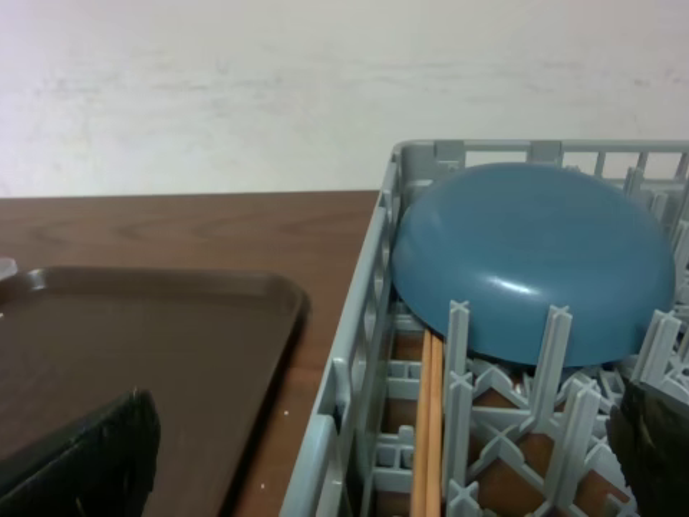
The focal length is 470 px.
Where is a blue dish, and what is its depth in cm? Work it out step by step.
Pixel: (527, 237)
Opposite edges: (393, 260), (673, 268)
Apparent size = √((673 − 393)² + (268 − 260)²) = 280 px
Real size ≈ 17.6 cm
Depth = focal length × real size ÷ apparent size = 470 × 17.6 ÷ 280 = 29.5 cm
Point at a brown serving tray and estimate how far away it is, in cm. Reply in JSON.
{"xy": [68, 336], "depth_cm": 37.8}
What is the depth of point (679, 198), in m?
0.447
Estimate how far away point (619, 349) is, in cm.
26.7
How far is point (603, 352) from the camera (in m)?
0.265
